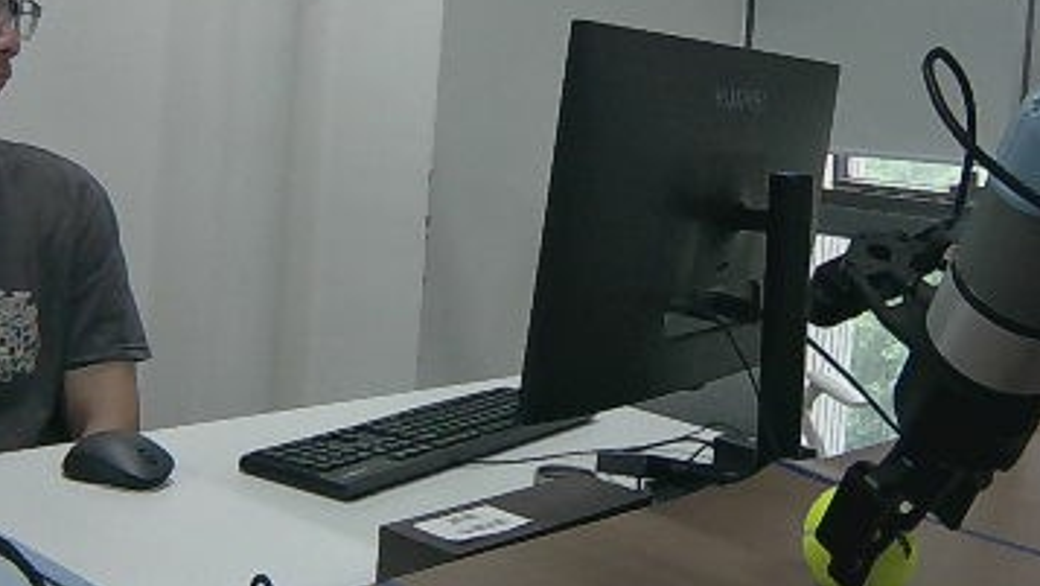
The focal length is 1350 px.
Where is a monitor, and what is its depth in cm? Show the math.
Position in the image: (674, 260)
Edges: (661, 396), (710, 44)
Size in pixels = √((710 - 661)² + (396 - 44)²) = 355 px
True size ≈ 31.5 cm
Depth = focal length · true size / size in pixels = 1350 · 31.5 / 355 = 119.8 cm
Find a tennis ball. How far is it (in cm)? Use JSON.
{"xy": [895, 567], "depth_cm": 80.1}
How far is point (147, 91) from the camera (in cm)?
252.8
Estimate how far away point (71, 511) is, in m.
1.157
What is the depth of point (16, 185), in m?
1.457
